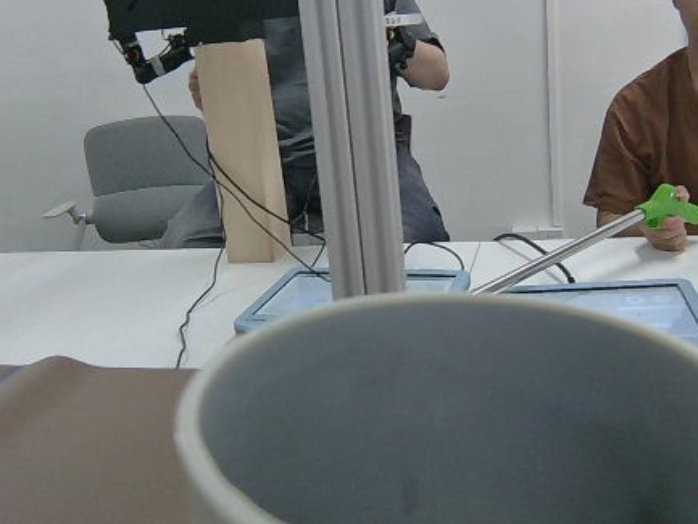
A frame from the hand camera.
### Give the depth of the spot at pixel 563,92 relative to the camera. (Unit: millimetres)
Depth: 2373 mm.

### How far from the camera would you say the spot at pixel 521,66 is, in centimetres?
It's about 237.8 cm away.

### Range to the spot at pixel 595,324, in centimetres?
Approximately 13.9 cm.

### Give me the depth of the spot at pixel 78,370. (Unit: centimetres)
Looks like 78.2 cm.

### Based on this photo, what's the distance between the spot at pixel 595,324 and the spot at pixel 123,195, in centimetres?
That's roughly 266.3 cm.

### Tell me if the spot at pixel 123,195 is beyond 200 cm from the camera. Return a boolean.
True

